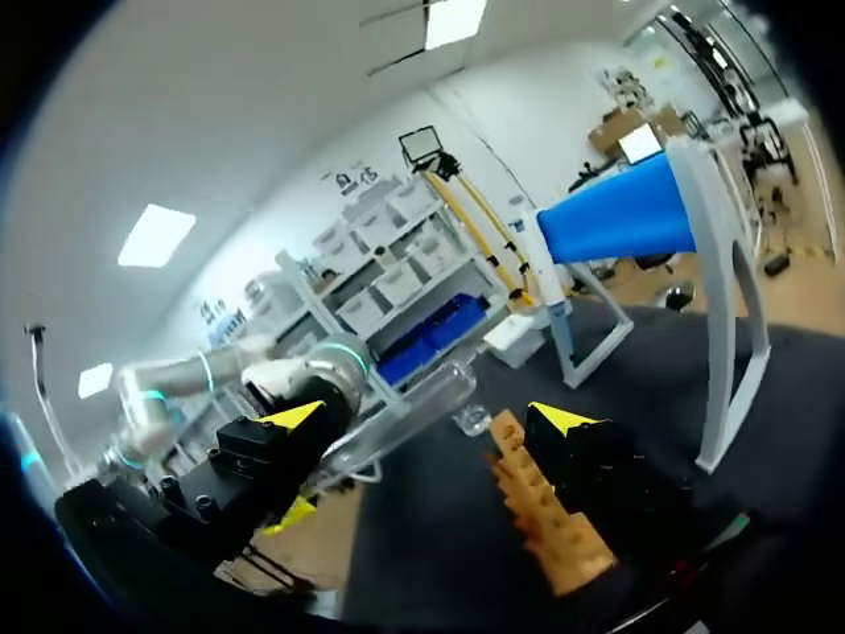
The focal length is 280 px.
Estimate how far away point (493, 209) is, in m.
2.392
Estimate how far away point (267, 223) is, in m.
2.284
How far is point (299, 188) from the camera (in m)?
2.277
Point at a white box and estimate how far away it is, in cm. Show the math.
Location: (400, 283)
Edges: (385, 294), (413, 273)
Size in the image = sqrt((413 - 385)^2 + (294 - 273)^2) = 35 px
Real size ≈ 23.6 cm
Distance from the camera = focal length * real size / size in the image = 280 * 23.6 / 35 = 188.8 cm
